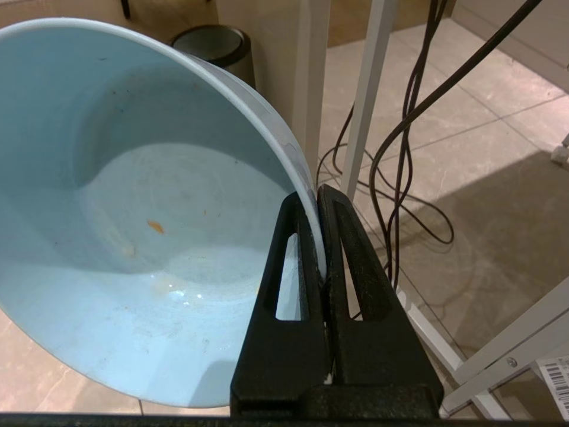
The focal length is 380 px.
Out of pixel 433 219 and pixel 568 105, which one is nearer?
pixel 433 219

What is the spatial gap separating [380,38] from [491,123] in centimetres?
91.1

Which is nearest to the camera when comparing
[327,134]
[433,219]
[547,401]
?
[547,401]

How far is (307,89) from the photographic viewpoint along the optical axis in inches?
30.58

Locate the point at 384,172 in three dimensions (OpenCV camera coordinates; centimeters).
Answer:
(28.3, -11.4, 108.1)

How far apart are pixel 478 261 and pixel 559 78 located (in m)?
0.85

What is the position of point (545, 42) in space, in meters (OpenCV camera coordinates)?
(0.893, -0.585, 1.299)

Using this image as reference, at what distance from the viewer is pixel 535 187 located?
1033 millimetres

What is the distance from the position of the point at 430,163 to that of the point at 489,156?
18.3 centimetres

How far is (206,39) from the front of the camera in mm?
920

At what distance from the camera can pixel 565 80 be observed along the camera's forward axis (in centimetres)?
128.2

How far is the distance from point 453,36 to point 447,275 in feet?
3.58

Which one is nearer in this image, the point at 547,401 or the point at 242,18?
the point at 547,401

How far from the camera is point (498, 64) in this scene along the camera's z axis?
1.39 meters

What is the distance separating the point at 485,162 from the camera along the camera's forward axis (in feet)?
3.56

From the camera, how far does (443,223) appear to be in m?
0.95

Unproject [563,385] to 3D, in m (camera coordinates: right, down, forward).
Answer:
(0.322, 0.198, 0.435)

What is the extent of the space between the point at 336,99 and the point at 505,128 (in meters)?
0.53

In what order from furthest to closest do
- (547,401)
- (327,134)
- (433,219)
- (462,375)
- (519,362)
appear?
(327,134)
(433,219)
(547,401)
(462,375)
(519,362)

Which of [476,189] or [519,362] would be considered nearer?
[519,362]

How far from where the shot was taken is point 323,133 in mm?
1174

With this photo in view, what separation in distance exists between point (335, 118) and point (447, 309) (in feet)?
2.21

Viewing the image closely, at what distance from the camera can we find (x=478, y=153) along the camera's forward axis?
1.11 metres
